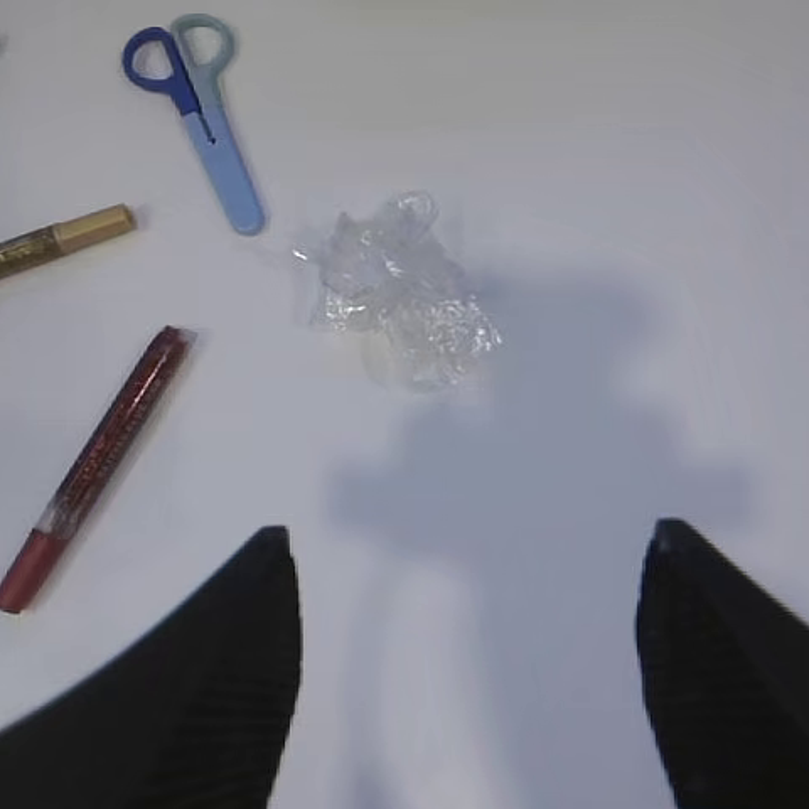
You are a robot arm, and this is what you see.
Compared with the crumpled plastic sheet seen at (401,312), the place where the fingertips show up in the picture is lower.
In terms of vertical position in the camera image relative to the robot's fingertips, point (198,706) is further down.
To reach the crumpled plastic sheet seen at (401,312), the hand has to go left.
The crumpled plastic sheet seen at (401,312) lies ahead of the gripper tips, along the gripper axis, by 25 centimetres.
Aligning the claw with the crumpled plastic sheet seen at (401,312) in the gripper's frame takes 2 centimetres to the left and 5 centimetres down.
